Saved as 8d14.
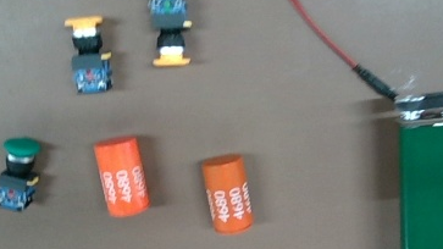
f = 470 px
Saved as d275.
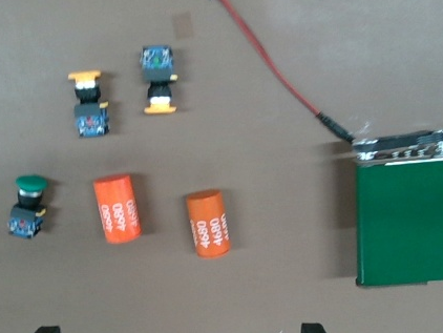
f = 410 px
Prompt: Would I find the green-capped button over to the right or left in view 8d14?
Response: left

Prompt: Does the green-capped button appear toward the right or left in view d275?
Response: left

